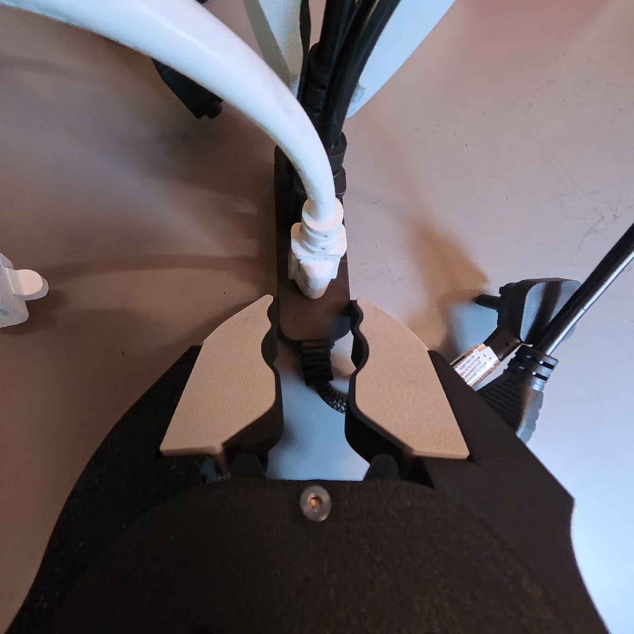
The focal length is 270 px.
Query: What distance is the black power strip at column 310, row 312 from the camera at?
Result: Approximately 137 millimeters
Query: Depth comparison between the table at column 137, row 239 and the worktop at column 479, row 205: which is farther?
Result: The worktop
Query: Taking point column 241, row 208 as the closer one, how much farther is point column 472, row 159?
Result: Approximately 28 millimeters
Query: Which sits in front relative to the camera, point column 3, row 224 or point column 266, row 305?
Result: Point column 266, row 305
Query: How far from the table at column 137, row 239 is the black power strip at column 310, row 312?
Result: Approximately 114 millimeters
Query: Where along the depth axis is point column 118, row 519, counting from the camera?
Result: Approximately 51 millimeters
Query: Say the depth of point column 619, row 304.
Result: Approximately 189 millimeters
